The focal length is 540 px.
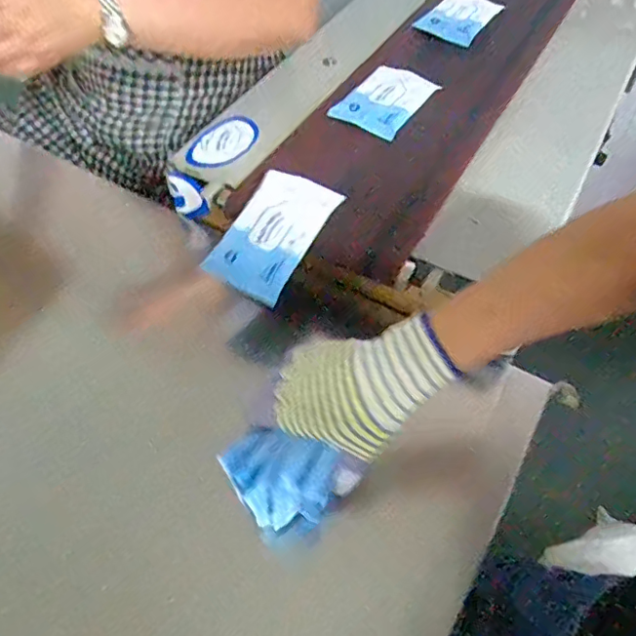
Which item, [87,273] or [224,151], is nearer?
[224,151]

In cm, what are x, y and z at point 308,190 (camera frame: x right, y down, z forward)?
(-1.0, -13.1, 56.2)

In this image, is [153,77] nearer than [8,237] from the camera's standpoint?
Yes

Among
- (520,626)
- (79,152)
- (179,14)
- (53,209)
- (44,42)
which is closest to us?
(520,626)

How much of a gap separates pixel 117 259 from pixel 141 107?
1.751ft

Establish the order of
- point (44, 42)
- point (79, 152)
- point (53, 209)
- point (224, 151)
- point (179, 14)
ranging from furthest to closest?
point (53, 209) > point (79, 152) > point (179, 14) > point (224, 151) > point (44, 42)

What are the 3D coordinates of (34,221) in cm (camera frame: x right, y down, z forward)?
(-66.8, -22.6, 128.3)

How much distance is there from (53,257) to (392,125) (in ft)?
3.214

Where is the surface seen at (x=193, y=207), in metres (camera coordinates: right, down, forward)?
(-0.156, -0.139, 0.685)

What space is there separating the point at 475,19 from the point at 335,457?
761 millimetres

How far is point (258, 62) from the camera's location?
2.896ft

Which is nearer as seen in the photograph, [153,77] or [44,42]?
[44,42]

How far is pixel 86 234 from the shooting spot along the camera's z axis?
1300 millimetres

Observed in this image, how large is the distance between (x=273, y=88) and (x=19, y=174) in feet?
2.417

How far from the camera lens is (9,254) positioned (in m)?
1.296

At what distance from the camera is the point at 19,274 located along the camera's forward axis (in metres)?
1.313

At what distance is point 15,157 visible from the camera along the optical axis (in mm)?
1207

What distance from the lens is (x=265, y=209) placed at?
0.548 metres

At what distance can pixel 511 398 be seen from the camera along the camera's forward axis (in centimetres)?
57.3

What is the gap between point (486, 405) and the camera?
1.946 ft

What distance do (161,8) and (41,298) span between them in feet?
2.742

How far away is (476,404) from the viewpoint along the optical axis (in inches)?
23.56

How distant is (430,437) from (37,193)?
1.086m
